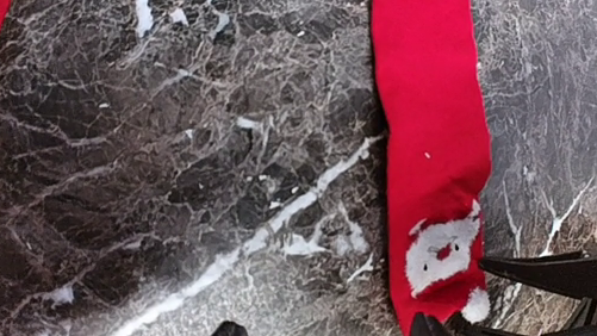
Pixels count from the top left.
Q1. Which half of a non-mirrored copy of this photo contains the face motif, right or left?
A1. Right.

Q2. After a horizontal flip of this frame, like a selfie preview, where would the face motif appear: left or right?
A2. Left.

